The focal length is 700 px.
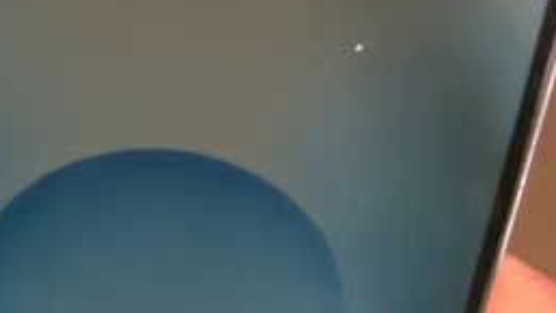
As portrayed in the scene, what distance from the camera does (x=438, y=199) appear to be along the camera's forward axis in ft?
0.232

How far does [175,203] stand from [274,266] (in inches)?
0.48

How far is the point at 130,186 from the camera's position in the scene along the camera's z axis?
67 mm

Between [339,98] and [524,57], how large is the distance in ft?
0.053

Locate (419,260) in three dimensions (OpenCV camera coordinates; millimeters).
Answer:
(14, 11, 73)

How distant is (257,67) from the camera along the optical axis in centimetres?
6.4

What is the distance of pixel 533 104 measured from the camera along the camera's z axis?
0.225 ft

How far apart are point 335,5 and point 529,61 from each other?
0.71 inches

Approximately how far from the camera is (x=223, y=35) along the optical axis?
0.207ft

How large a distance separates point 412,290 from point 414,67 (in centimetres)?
2.3

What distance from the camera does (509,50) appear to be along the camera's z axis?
6.6cm

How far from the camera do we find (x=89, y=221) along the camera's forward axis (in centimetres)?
6.8

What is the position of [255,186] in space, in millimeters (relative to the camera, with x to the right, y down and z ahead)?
(-2, 3, 68)

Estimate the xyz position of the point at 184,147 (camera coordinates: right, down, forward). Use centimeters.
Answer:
(-0.9, -0.1, 6.6)

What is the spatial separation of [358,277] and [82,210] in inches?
1.13

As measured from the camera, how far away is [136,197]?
0.221 ft

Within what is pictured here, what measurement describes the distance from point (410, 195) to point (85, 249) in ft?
0.107

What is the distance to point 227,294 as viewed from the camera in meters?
0.072
